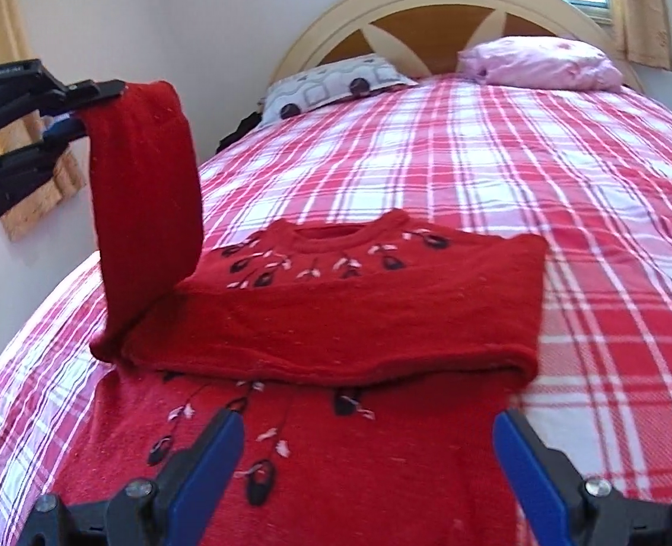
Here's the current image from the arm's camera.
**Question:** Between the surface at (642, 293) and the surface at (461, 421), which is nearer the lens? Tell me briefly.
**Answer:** The surface at (461, 421) is closer.

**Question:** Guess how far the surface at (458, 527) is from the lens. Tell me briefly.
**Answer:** Depth: 12.6 cm.

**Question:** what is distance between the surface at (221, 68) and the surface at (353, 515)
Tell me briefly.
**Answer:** It comes to 217.7 cm.

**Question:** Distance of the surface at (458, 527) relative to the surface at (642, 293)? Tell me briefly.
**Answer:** Roughly 23.8 cm in a straight line.

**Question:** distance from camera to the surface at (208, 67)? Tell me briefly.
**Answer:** Close to 177.4 cm.

